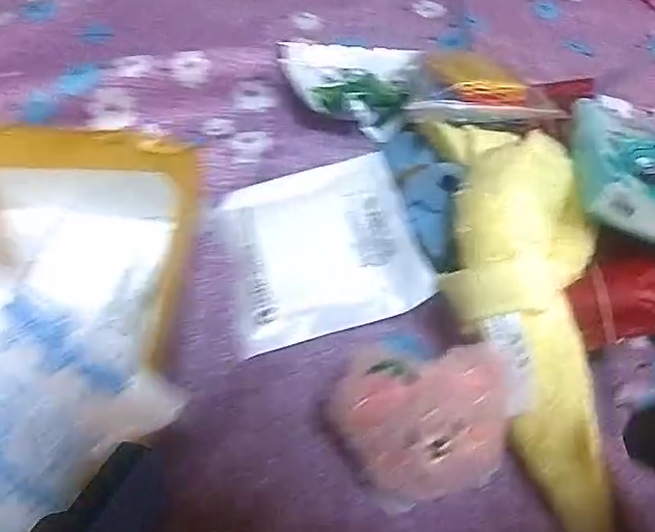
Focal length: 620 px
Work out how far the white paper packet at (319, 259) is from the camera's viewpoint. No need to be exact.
Close to 0.24 metres.

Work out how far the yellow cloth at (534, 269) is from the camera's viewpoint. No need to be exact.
Close to 0.19 metres.

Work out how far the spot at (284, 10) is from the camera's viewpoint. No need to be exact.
Close to 0.39 metres.

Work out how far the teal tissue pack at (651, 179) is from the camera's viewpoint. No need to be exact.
Close to 0.19 metres.

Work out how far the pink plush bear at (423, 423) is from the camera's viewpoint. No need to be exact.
Close to 0.18 metres.

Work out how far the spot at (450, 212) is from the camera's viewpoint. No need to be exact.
Close to 0.24 metres.

